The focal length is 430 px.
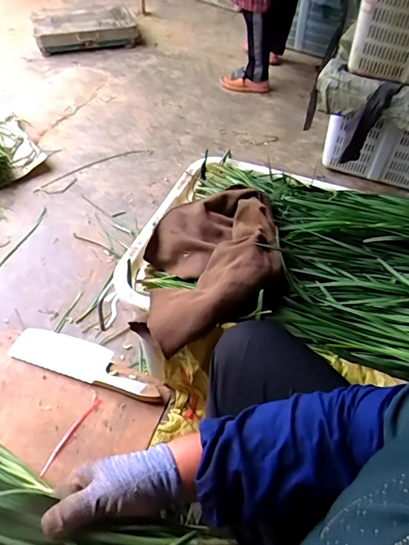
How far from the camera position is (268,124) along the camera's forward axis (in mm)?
1911

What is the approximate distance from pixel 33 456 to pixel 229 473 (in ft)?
1.226

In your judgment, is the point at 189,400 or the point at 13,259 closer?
the point at 189,400

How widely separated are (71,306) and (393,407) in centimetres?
95.3

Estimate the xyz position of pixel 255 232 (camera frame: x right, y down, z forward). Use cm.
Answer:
(9.6, -7.4, 79.4)

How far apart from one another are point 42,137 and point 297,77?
1343mm

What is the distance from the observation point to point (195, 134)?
1754mm

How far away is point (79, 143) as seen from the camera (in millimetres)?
1644

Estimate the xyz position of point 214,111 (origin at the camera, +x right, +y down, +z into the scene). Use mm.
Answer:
(43, -719, 1897)

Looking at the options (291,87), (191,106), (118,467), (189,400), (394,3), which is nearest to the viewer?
(118,467)

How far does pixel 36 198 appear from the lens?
144.0 centimetres

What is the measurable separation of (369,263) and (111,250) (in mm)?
782

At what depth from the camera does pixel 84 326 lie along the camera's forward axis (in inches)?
43.86

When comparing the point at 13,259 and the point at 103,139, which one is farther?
the point at 103,139

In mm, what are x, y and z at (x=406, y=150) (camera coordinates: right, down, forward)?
(719, -433, 1511)

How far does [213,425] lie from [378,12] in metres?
1.353

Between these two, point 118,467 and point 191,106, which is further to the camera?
point 191,106

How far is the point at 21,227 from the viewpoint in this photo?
1.353 meters

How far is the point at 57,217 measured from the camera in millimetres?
1393

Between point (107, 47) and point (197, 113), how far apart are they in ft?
2.739

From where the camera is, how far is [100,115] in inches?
71.12

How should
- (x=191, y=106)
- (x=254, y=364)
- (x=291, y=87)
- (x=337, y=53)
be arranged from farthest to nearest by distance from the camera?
(x=291, y=87) > (x=191, y=106) > (x=337, y=53) > (x=254, y=364)

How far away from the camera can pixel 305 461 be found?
42.5 cm
